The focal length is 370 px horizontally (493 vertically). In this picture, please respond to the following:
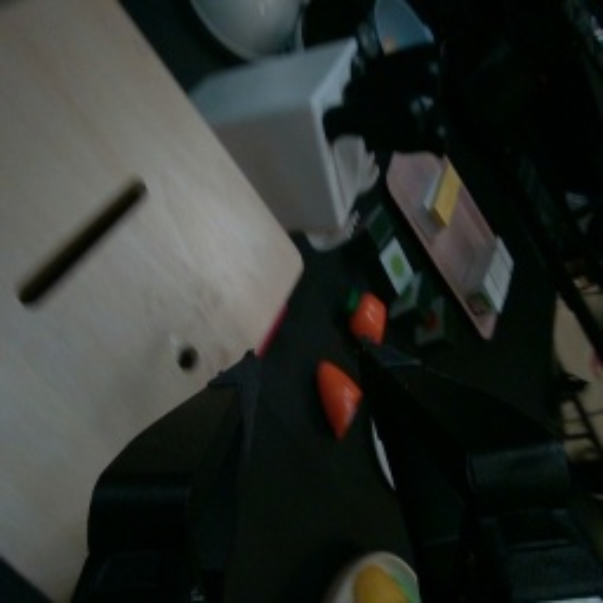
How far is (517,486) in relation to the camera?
72 mm

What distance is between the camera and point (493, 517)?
0.071m

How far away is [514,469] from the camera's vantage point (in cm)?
7.2

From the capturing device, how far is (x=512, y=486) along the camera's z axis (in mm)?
72

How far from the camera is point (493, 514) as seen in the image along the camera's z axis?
71mm

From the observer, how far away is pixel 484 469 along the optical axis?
0.072m

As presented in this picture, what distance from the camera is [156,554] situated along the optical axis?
0.069 metres

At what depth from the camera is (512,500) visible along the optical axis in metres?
0.072

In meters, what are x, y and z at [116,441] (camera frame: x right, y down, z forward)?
(-0.070, 0.038, 0.137)

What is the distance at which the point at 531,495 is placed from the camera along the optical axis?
7.2 cm
